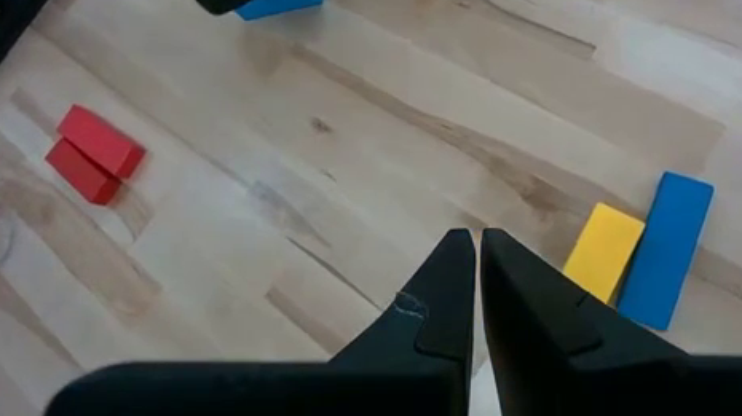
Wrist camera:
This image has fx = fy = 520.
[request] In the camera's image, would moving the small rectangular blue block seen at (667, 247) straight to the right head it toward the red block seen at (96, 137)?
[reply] no
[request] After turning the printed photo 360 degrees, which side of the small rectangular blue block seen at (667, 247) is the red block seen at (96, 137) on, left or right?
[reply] left
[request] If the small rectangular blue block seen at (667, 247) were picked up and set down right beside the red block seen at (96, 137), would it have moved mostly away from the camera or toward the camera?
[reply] away from the camera
